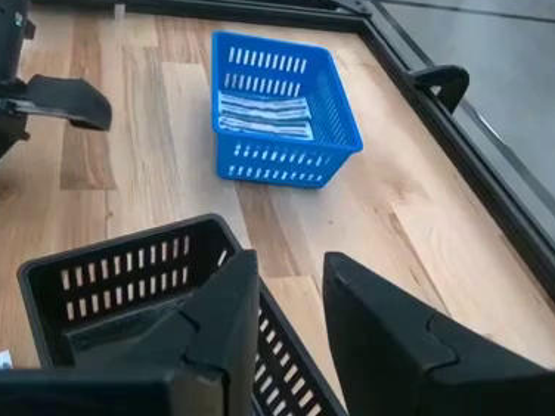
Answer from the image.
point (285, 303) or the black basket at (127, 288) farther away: point (285, 303)
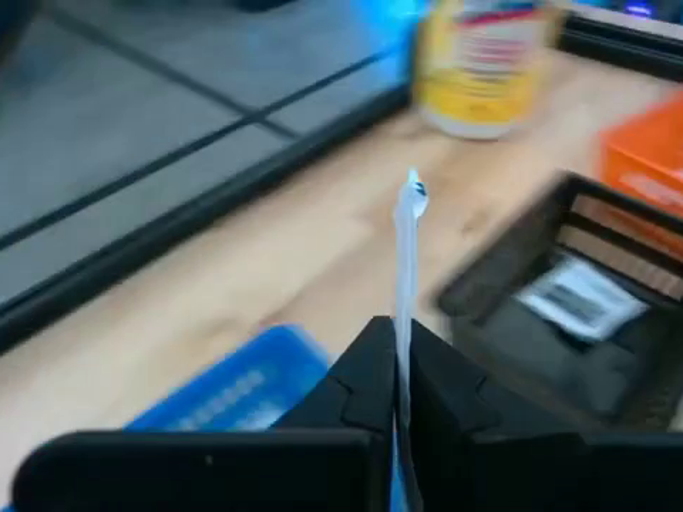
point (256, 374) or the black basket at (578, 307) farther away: the black basket at (578, 307)
